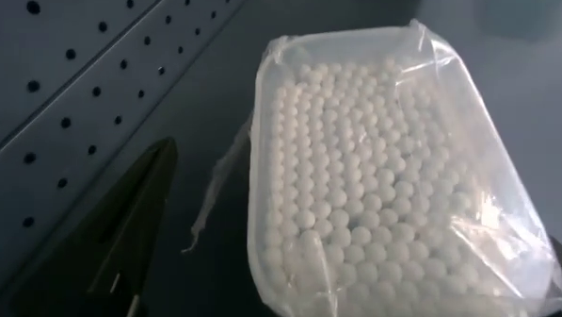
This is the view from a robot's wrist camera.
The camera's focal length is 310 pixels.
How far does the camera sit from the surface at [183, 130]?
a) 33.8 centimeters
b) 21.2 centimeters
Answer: b
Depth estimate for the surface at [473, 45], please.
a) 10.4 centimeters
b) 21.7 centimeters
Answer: b
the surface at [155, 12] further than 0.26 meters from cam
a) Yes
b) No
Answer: b
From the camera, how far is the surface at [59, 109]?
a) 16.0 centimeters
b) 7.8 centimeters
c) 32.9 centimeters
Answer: a
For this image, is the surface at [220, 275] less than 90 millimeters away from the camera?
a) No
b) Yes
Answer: a
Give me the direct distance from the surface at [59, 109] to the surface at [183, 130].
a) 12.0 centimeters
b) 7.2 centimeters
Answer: b
